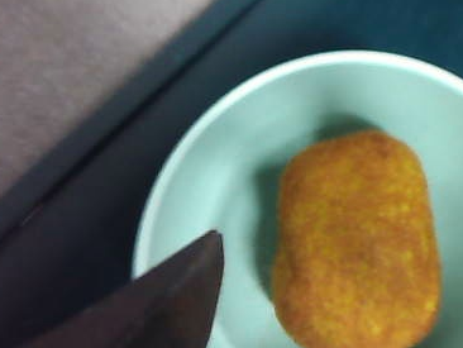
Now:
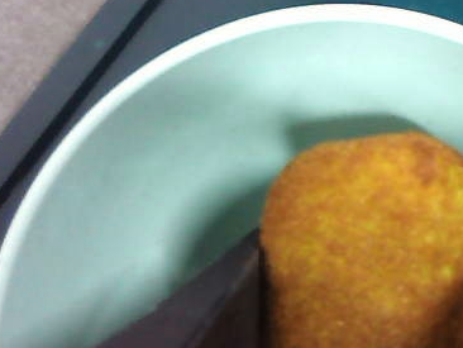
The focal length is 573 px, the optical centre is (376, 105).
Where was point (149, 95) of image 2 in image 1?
[252, 94]
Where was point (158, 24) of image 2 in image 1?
[221, 51]
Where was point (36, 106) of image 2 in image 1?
[122, 96]
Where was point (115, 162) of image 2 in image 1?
[218, 135]
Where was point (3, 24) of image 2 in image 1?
[99, 32]
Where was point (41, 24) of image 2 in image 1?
[129, 37]
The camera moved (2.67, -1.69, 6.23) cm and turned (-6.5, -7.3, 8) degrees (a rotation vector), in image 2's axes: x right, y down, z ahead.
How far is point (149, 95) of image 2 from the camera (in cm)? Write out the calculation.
Match in image 1: (252, 94)
Lens distortion: small
Corrected for the turn = (252, 94) rotated by (6.5, 7.3, -8) degrees = (321, 42)
Parallax in x = 321 - 149 = 172 px
Pixels from centre = 321 - 376 = -55 px
Depth = (focal length × move right - pixels from centre × move ahead) / parallax = (573 × 2.67 - (-55) × 6.23) / 172 = (1529.91 - (-342.65)) / 172 = 1872.56 / 172 = 10.9 cm
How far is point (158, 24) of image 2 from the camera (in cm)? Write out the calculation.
Match in image 1: (221, 51)
Lens distortion: small
Corrected for the turn = (221, 51) rotated by (6.5, 7.3, -8) degrees = (285, 4)
Parallax in x = 285 - 158 = 127 px
Pixels from centre = 285 - 376 = -91 px
Depth = (focal length × move right - pixels from centre × move ahead) / parallax = (573 × 2.67 - (-91) × 6.23) / 127 = (1529.91 - (-566.93)) / 127 = 2096.84 / 127 = 16.5 cm
